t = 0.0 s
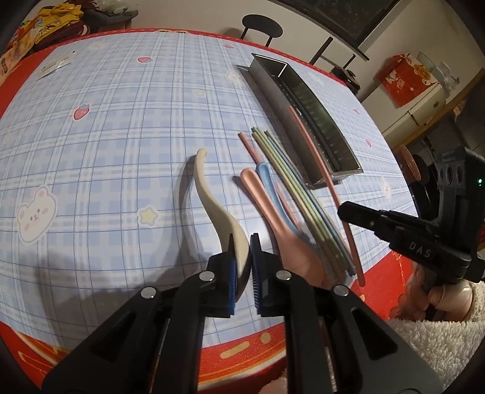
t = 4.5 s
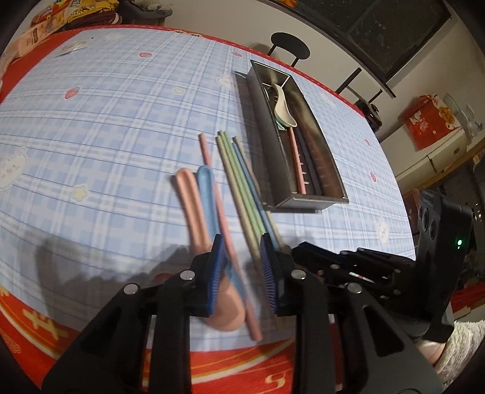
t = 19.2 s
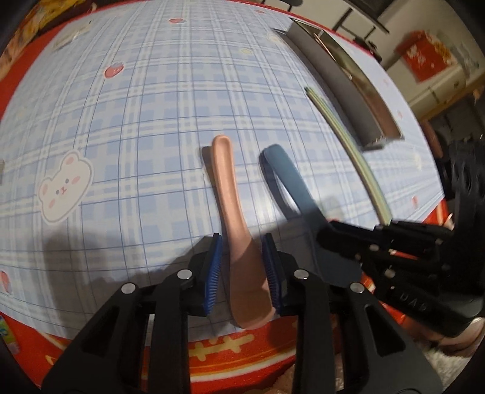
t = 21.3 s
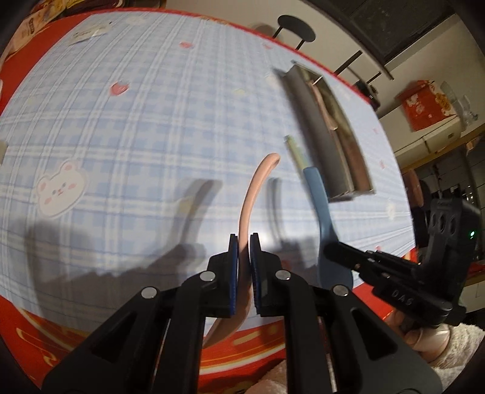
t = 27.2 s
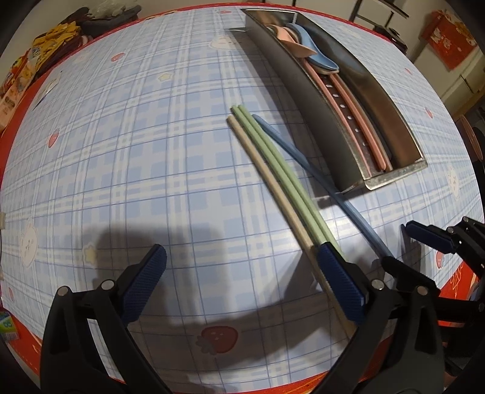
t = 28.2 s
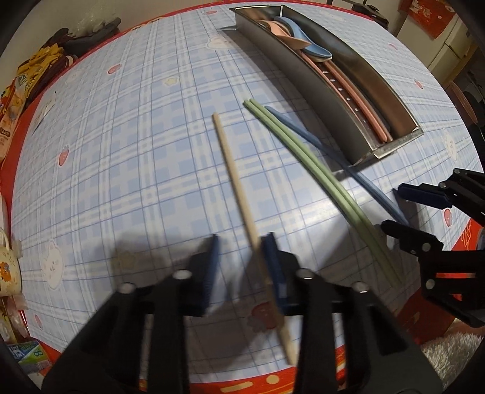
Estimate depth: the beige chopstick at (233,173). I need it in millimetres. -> about 142 millimetres
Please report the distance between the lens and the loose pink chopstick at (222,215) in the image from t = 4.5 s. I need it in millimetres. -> about 172 millimetres
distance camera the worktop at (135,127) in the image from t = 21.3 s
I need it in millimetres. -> about 165 millimetres
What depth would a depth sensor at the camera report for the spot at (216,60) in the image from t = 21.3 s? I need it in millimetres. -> about 254 millimetres
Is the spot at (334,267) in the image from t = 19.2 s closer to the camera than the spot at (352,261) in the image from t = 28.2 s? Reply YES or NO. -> NO
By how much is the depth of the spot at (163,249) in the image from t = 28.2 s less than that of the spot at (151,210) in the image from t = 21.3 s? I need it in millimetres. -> 24 millimetres
